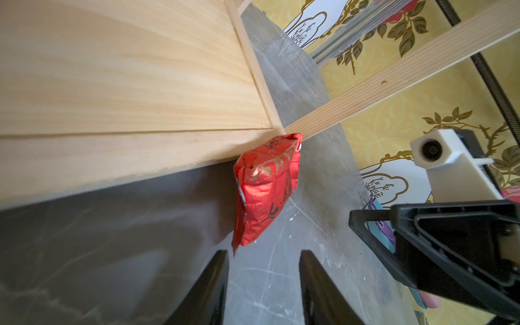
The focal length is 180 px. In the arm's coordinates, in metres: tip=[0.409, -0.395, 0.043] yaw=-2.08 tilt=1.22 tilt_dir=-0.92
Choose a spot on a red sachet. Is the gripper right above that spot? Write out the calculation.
Red sachet: at (266, 168)
Where the gripper would land: (219, 264)
Error right in the picture ≈ -0.008 m, after correcting for the viewing angle (in raw pixels, the point is right of the landing spot)
Error up in the picture ≈ 0.043 m
Picture right, in the arm's axes = (cos(yaw), sin(yaw)) = (cos(-2.08), sin(-2.08)) = (-0.487, -0.873)
Picture up, in the arm's axes = (-sin(yaw), cos(yaw)) = (0.873, -0.487)
Move = error right · picture right + error up · picture up = -0.008 · (-0.487, -0.873) + 0.043 · (0.873, -0.487) = (0.041, -0.014) m
Target = tip + move = (0.409, -0.395) + (0.041, -0.014) = (0.450, -0.409) m
Length of the move = √(0.041² + (-0.014)²) = 0.043 m
Lined up (within 0.02 m)? 0.043 ≥ 0.02, so no
